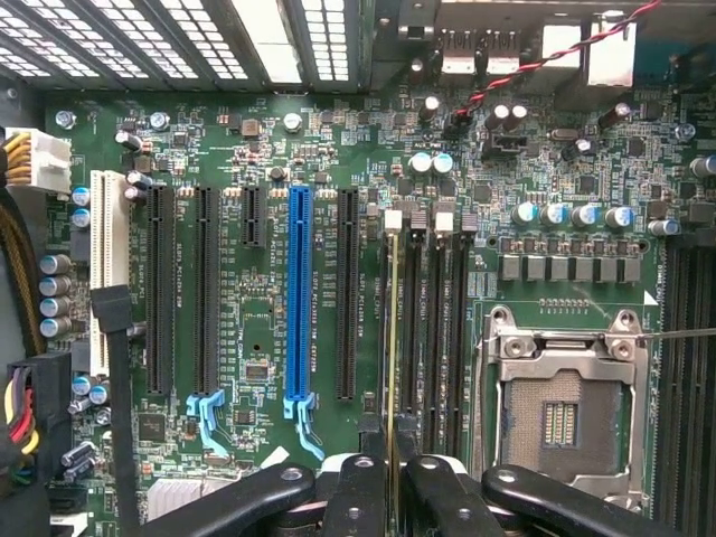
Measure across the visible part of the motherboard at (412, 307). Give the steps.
True size ≈ 26.8 cm
Endpoints: (65, 315), (663, 302)
Size in the image = √((663 − 65)² + (315 − 302)²) = 598 px
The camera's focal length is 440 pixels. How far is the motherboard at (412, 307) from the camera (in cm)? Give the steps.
Depth = focal length × true size / size in the image = 440 × 26.8 / 598 = 19.7 cm
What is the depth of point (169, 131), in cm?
19.4
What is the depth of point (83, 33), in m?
0.144
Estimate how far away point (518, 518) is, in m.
0.095
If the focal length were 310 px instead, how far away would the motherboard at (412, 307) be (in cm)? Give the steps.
Depth = focal length × true size / size in the image = 310 × 26.8 / 598 = 13.9 cm
